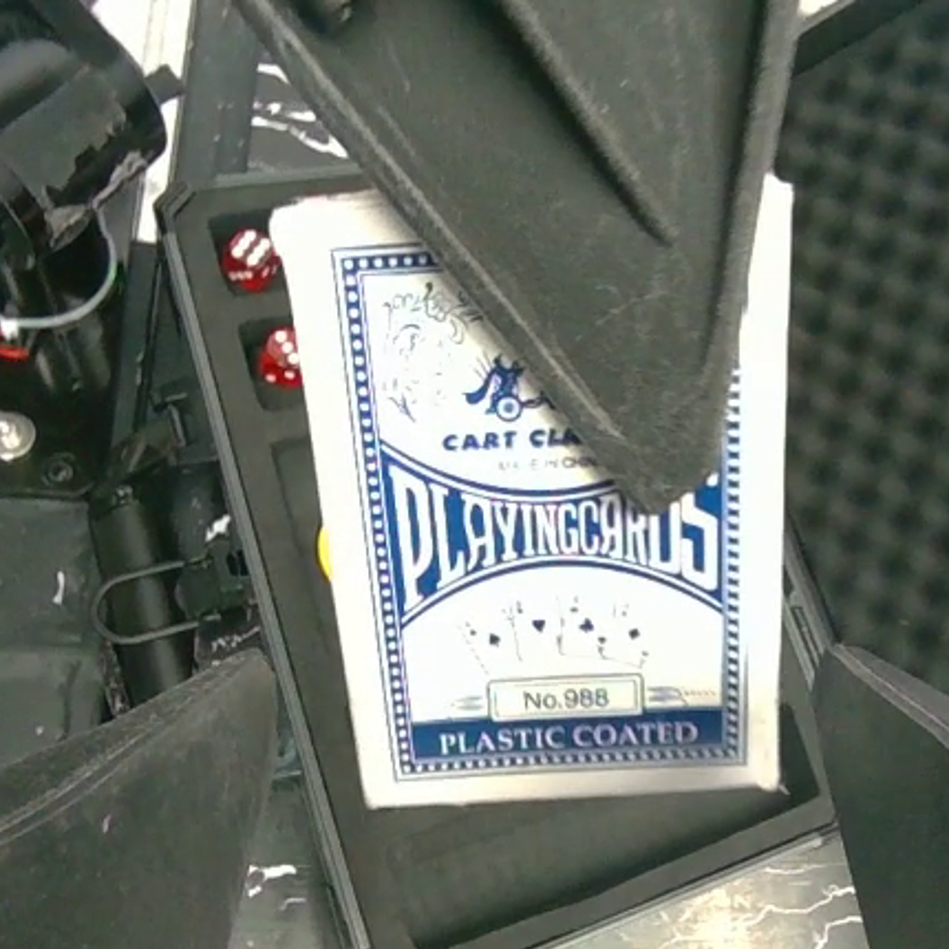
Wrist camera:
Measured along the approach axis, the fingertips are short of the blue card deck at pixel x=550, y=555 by 5 mm.
